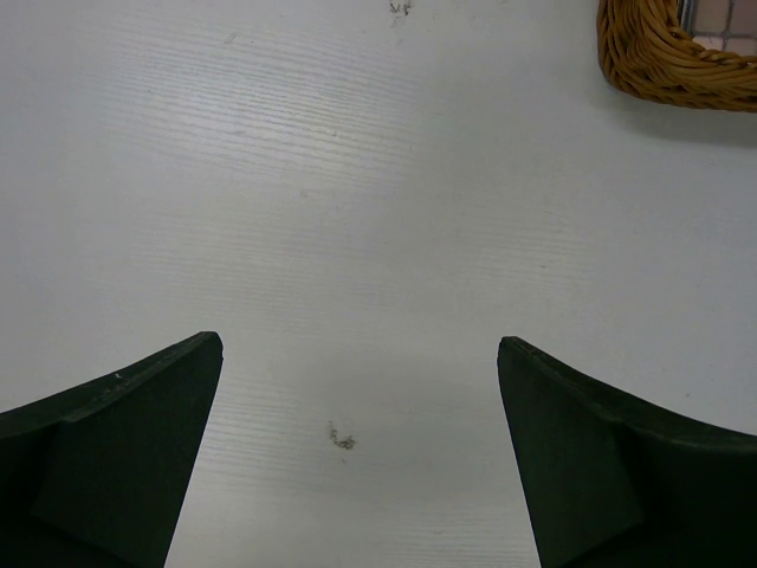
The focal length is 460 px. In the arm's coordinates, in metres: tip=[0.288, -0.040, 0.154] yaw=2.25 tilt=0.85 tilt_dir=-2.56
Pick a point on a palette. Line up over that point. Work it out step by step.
Palette: at (722, 24)
Spot straight below the gripper: (341, 309)
Offset right in the image ~ 0.217 m
Offset up in the image ~ 0.165 m
Image right, in the arm's axes = (cos(yaw), sin(yaw)) = (cos(2.25), sin(2.25)) = (-0.628, 0.778)
Image up, in the arm's axes = (-sin(yaw), cos(yaw)) = (-0.778, -0.628)
Move = offset right * image right + offset up * image up = 0.217 * (-0.628, 0.778) + 0.165 * (-0.778, -0.628) = (-0.265, 0.065) m
New position = tip + move = (0.288, -0.040) + (-0.265, 0.065) = (0.023, 0.025) m
Length of the move = sqrt((-0.265)**2 + 0.065**2) = 0.273 m
Lined up before the move (within 0.02 m)? 0.273 >= 0.02, so no
